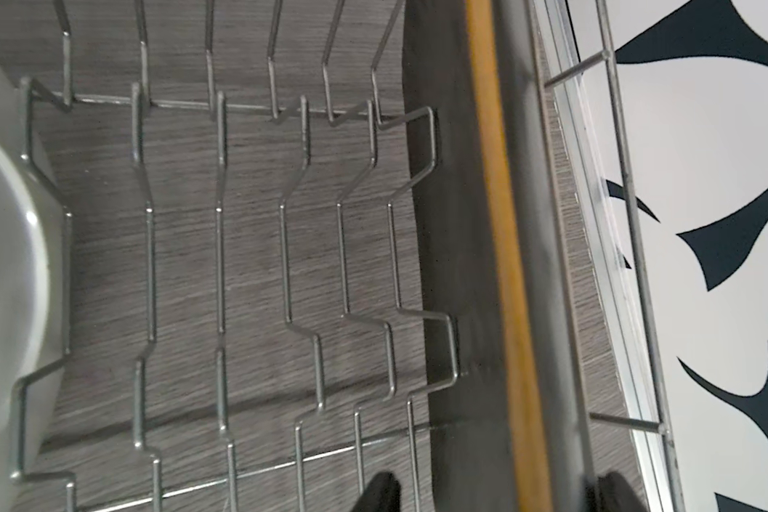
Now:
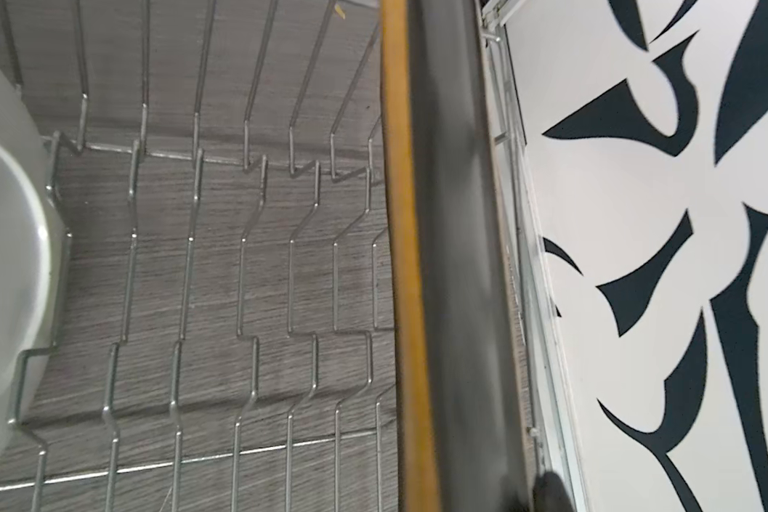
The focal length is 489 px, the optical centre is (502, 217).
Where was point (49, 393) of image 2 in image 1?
[72, 405]
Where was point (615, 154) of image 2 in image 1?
[706, 76]
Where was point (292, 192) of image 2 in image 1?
[331, 144]
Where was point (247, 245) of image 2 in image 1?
[285, 212]
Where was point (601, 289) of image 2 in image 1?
[684, 237]
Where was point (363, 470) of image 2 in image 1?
hidden
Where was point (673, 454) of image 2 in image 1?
out of view
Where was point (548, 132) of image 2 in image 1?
[612, 57]
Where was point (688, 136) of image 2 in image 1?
out of view
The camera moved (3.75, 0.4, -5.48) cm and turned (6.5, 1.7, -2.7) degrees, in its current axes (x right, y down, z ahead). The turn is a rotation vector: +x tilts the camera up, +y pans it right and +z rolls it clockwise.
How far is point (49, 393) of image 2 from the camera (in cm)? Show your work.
In image 1: (72, 405)
Lens distortion: small, but non-square pixels can throw off triangulation
Depth by eye: about 23.7 cm
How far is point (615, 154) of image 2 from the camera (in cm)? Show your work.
In image 1: (706, 76)
Lens distortion: small, but non-square pixels can throw off triangulation
Depth by eye: about 39.2 cm
